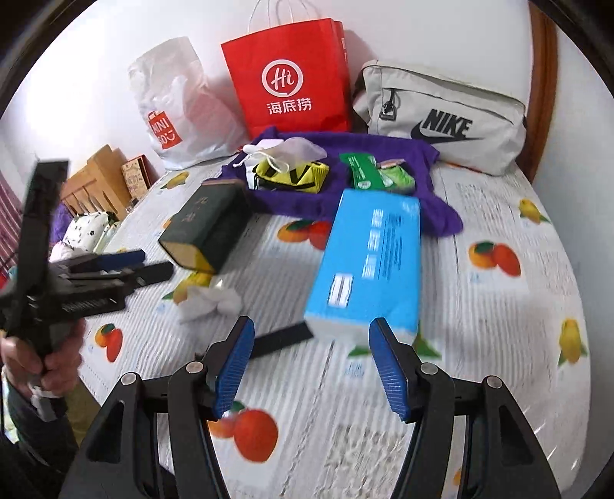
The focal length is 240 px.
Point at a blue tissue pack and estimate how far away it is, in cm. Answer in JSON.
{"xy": [368, 257], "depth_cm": 19.2}
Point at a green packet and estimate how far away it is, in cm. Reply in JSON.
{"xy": [362, 171], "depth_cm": 31.2}
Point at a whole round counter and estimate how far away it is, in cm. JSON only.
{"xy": [498, 314], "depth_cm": 19.1}
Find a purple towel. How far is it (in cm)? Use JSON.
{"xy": [383, 148], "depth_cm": 38.4}
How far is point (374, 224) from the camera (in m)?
0.213
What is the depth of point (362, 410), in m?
0.168
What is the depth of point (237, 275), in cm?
27.8
